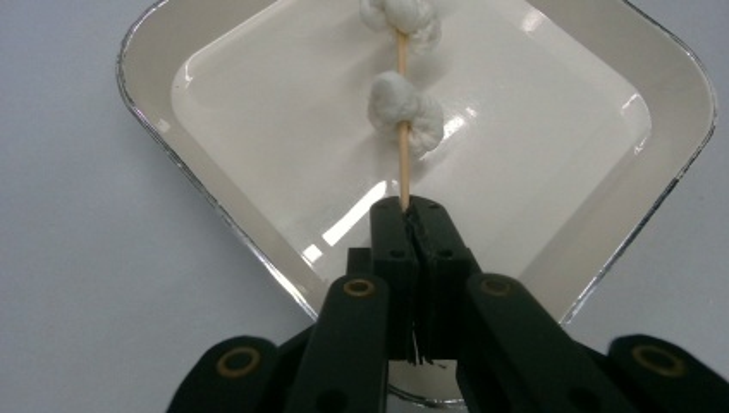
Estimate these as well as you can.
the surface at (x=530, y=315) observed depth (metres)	0.06
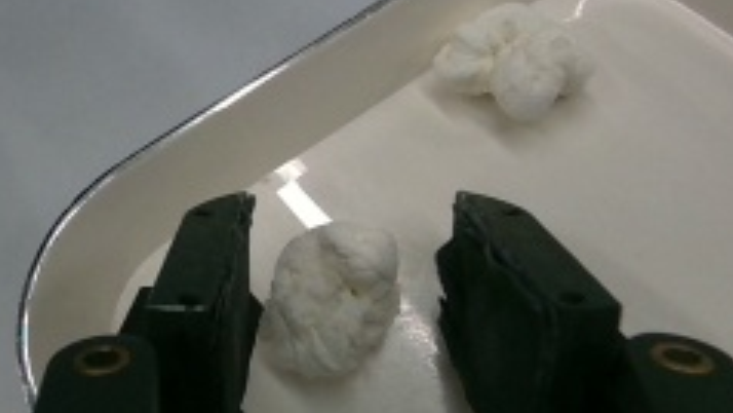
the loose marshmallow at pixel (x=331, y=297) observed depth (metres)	0.11
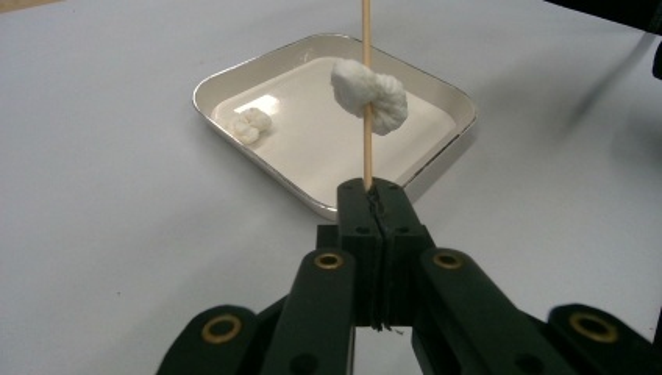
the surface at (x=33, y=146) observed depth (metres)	0.20
